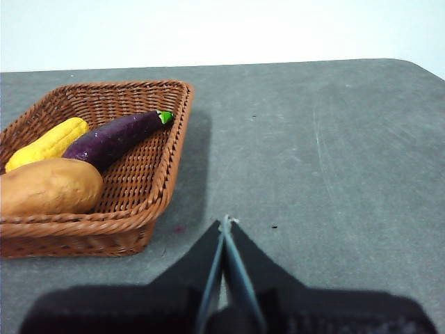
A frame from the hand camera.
Work out how far the tan potato seen at (49, 186) is from the camera's viewpoint. Measure in inches. Digits only.
=> 9.8
what is distance of the purple eggplant seen at (118, 135) to the camera
Measure in inches. Digits only.
=> 13.9
depth from camera for the yellow bumpy vegetable seen at (47, 143)
Measure in inches. Digits only.
=> 12.8
In three-dimensional space, how far apart are the yellow bumpy vegetable seen at (47, 143) and the purple eggplant seen at (118, 135)? Measure in inches. Digits only.
=> 2.7
Find the depth of the spot at pixel (426, 200). Measure in inches. Digits only.
=> 12.6
